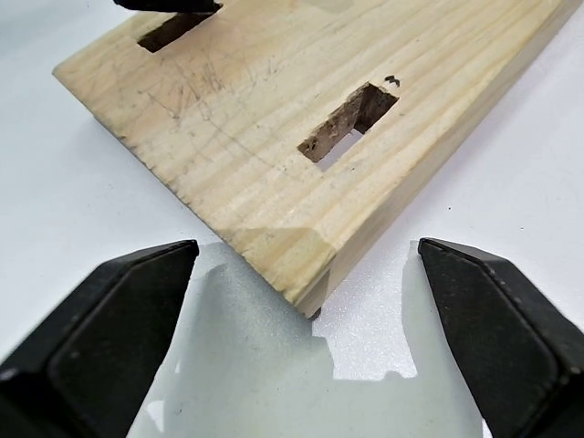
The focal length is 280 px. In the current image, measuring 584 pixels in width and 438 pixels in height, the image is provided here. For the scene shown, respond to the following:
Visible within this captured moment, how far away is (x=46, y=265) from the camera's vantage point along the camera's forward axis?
11.7 centimetres

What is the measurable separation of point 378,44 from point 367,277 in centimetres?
9.2

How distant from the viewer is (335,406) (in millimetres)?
89

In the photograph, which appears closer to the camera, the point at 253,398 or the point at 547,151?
the point at 253,398

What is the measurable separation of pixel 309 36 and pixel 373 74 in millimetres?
34

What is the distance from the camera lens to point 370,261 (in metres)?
0.11

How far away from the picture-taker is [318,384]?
0.09m

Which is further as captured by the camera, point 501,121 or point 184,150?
point 501,121

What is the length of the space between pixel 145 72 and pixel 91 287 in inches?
3.74

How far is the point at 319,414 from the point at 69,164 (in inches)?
6.31

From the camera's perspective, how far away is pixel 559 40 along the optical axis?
0.14m

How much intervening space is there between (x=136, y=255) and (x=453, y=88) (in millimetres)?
113

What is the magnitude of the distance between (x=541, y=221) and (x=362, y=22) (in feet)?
0.35

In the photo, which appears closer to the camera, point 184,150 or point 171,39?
point 184,150

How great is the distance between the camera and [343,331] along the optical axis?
9.8 cm

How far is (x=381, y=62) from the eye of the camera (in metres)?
0.10

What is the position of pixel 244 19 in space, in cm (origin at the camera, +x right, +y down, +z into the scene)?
(-2.6, -9.4, 12.3)

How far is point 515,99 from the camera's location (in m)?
0.13

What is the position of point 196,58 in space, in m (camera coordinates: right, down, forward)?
(-0.044, -0.072, 0.114)

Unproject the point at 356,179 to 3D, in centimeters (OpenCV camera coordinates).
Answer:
(1.6, -1.6, 8.4)

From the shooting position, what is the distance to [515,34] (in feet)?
0.34
